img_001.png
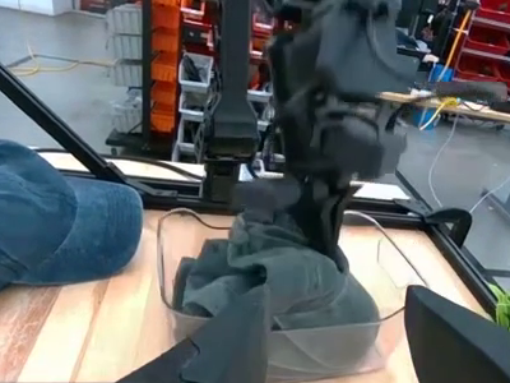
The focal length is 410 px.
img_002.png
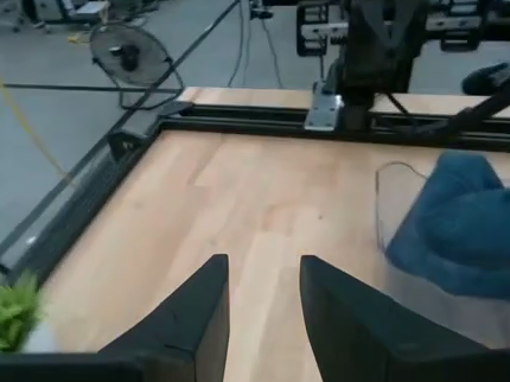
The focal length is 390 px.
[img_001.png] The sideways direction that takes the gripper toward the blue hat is left.
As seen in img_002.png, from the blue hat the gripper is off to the left.
